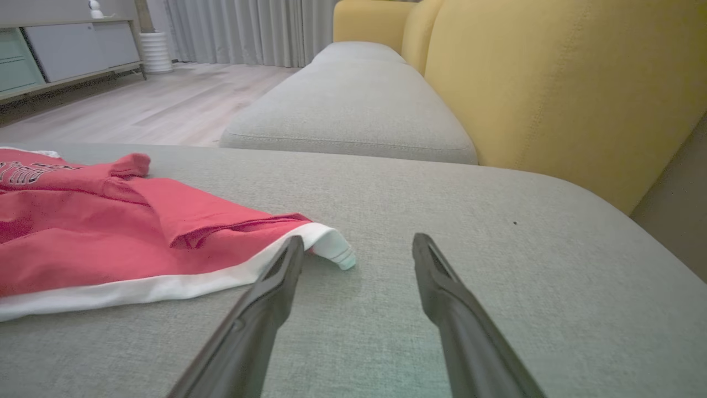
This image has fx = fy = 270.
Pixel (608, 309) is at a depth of 19cm.
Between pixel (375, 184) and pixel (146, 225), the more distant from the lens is pixel (375, 184).
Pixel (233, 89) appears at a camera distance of 228cm.
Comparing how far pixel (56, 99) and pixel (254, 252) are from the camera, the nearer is pixel (254, 252).
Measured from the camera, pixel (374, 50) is 175cm away.
